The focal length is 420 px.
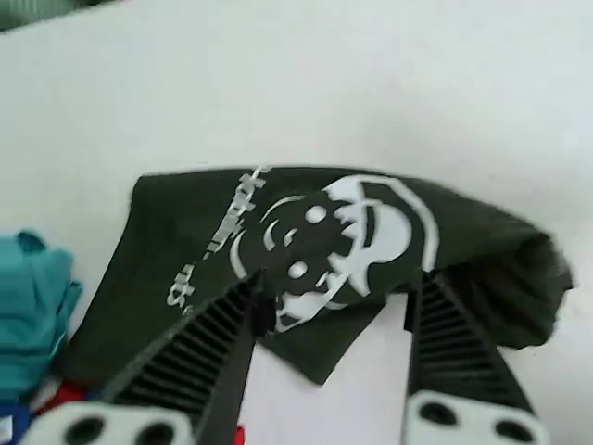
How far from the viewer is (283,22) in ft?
1.192

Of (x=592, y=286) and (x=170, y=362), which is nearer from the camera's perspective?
(x=170, y=362)

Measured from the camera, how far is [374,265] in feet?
0.917

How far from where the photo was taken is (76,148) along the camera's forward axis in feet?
1.216

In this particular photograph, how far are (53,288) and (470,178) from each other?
1.046 feet

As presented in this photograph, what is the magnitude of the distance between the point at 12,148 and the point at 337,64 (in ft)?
0.986

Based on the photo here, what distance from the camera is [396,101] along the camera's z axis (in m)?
0.334

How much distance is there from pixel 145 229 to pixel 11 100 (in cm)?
19.1

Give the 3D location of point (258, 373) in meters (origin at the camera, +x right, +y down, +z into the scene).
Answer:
(-0.029, 0.113, 0.314)

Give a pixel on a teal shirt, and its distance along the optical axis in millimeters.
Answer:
[32, 306], 297 millimeters

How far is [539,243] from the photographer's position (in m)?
0.261

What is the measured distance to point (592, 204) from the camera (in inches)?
11.76

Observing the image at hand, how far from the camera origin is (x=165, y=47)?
0.376m

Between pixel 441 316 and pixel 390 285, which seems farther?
pixel 390 285

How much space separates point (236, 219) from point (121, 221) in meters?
0.102

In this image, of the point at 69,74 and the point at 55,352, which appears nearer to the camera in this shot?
the point at 55,352

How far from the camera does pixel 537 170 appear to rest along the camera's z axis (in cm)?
30.9

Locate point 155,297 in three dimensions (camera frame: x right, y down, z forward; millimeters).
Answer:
(-110, 58, 328)
